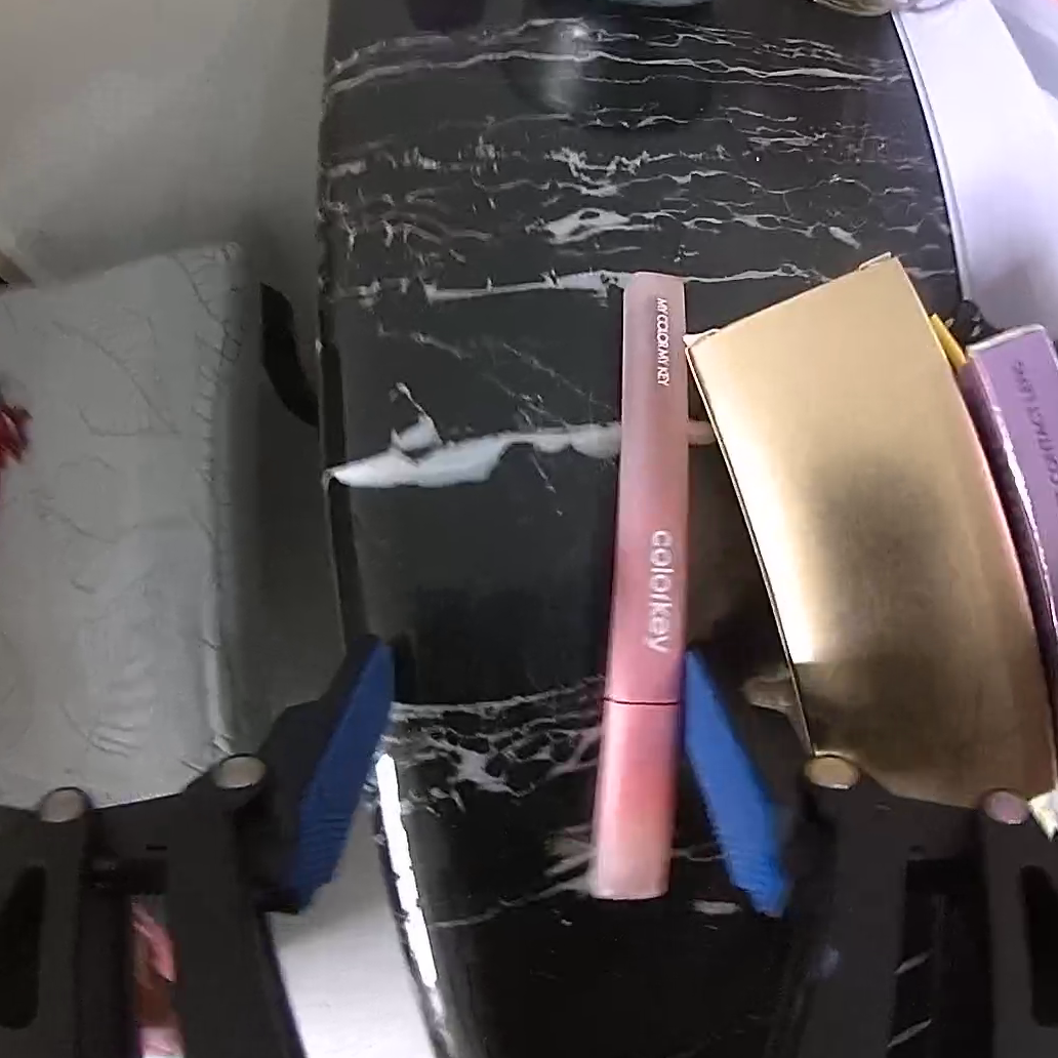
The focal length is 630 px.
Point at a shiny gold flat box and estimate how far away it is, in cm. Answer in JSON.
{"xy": [870, 531], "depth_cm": 8.9}
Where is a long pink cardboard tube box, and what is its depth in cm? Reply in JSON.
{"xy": [642, 593], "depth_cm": 12.1}
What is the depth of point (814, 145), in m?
0.17
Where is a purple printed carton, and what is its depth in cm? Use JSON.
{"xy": [1055, 572], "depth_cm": 7.0}
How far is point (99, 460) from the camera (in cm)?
41.1
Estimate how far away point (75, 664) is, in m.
0.37
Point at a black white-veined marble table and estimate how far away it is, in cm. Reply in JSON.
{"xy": [532, 152], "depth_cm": 15.7}
